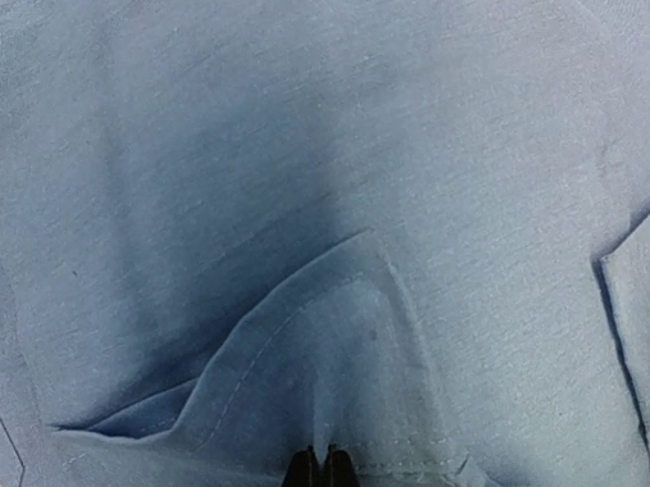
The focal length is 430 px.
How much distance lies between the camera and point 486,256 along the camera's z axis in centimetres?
10.7

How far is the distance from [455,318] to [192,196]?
7.3 centimetres

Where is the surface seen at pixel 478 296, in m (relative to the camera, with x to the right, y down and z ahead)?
(0.039, 0.014, 0.106)

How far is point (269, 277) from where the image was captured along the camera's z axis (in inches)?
4.04

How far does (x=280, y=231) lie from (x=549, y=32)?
104mm

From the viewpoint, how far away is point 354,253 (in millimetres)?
103

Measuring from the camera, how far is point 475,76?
0.361 ft

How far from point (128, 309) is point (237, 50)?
0.074m

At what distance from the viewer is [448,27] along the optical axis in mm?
111

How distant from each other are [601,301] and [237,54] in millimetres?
124

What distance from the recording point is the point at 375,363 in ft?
0.329

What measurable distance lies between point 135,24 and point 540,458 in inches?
6.72

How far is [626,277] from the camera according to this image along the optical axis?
10.8cm

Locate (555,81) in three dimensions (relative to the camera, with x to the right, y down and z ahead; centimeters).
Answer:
(7.0, -4.9, 11.1)

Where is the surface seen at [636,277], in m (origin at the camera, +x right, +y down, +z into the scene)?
(0.095, 0.010, 0.109)

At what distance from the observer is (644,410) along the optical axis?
0.349 feet

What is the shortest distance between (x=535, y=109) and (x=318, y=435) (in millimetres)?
106

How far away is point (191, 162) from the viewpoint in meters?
0.105
